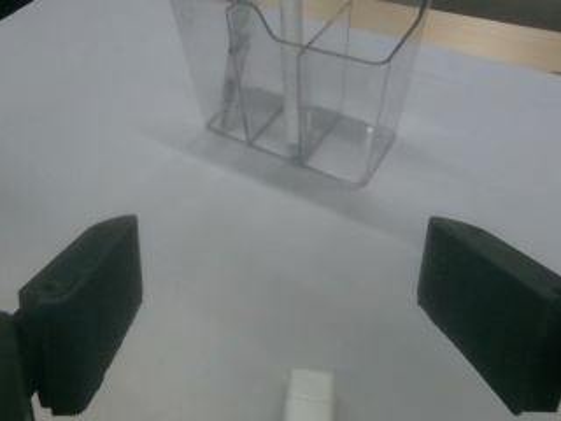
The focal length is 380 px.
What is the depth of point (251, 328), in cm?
19.2
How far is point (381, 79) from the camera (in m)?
0.173
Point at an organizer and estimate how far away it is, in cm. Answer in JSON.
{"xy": [304, 99], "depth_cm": 20.5}
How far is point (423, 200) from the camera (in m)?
0.226
